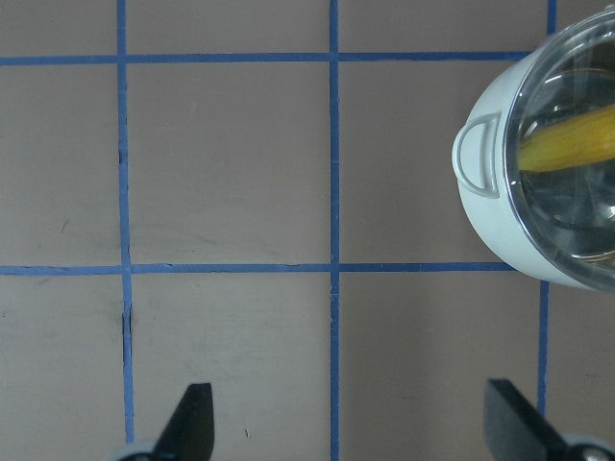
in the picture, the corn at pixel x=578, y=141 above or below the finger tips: Above
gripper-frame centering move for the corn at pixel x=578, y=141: Right 23.8 centimeters, up 11.5 centimeters
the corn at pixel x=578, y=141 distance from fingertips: 37.5 centimeters
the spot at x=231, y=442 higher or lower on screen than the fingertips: Lower
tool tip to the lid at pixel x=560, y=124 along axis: 28.0 centimeters
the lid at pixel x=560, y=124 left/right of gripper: Right
